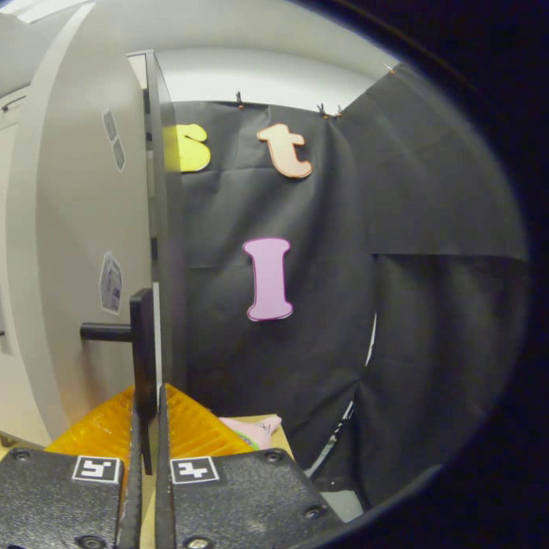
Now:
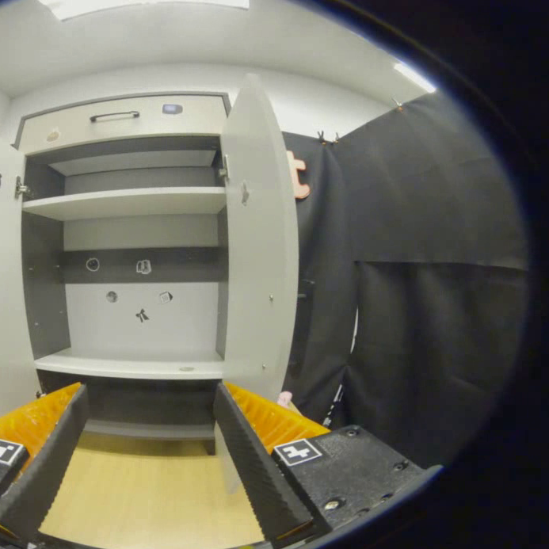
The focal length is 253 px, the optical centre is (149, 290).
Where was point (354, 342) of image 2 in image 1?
[370, 354]
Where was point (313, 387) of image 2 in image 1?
[317, 405]
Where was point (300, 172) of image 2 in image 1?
[298, 147]
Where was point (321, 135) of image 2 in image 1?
[321, 109]
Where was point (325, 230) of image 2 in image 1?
[334, 216]
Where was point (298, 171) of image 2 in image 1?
[295, 146]
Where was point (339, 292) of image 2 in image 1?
[352, 293]
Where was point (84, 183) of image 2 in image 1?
hidden
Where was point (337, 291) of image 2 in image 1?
[350, 291]
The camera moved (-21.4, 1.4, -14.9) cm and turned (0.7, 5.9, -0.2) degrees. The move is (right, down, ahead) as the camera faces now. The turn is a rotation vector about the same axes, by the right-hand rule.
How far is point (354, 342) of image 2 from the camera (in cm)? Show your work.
Match in image 1: (370, 354)
Lens distortion: too large to triangulate
Depth ≈ 96.9 cm
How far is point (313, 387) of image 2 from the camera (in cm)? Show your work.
Match in image 1: (317, 405)
Lens distortion: too large to triangulate
Depth ≈ 107.1 cm
